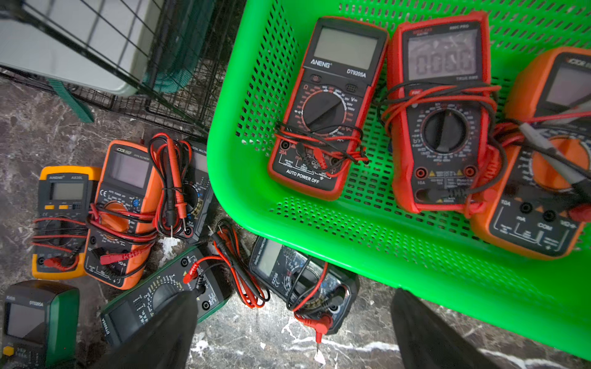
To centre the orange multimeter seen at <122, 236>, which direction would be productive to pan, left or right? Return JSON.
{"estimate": "left"}

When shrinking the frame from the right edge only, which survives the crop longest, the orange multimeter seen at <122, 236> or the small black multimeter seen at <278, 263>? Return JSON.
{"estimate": "the orange multimeter"}

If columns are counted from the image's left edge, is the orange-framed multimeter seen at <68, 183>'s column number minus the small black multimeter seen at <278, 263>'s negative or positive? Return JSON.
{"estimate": "negative"}

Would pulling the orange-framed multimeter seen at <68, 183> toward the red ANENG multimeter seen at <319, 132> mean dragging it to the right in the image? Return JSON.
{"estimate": "yes"}

